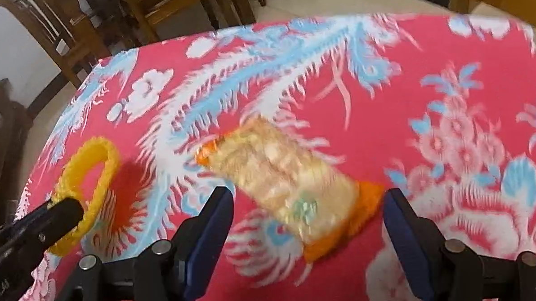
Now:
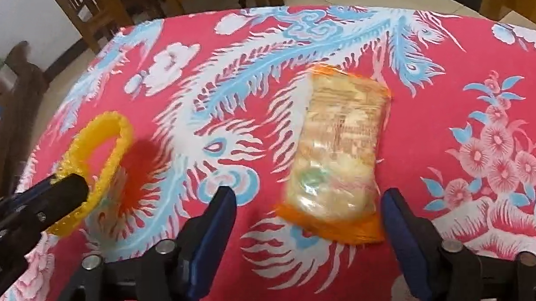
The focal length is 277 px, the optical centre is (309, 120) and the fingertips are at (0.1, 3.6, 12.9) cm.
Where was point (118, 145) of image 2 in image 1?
[106, 168]
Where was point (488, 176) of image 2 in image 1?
[450, 161]
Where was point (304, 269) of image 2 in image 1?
[282, 264]
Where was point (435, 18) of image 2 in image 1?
[391, 20]
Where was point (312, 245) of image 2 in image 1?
[287, 241]
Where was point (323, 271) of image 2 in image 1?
[299, 264]
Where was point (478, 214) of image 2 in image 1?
[443, 197]
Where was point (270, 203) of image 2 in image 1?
[247, 208]
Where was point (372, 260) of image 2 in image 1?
[344, 250]
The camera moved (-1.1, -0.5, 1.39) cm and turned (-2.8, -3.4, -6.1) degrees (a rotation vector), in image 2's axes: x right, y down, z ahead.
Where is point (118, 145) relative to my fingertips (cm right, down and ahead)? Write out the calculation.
Same point in image 1: (106, 168)
Lens distortion: too large to triangulate
Estimated depth ≈ 13.0 cm
Right of the camera ≈ -10.9 cm
Down from the camera ≈ 1.4 cm
Offset = (right, down, depth) − fingertips = (-10.9, 1.4, 13.0) − (0.1, 3.6, 12.9) = (-11.0, -2.2, 0.1) cm
Between the fingers? no
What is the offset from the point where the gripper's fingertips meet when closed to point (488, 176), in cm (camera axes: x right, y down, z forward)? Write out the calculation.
Same point in image 1: (450, 161)
Lens distortion: too large to triangulate
Estimated depth ≈ 12.7 cm
Right of the camera ≈ 9.9 cm
Down from the camera ≈ 3.1 cm
Offset = (right, down, depth) − fingertips = (9.9, 3.1, 12.7) − (0.1, 3.6, 12.9) = (9.8, -0.5, -0.2) cm
Between the fingers? no
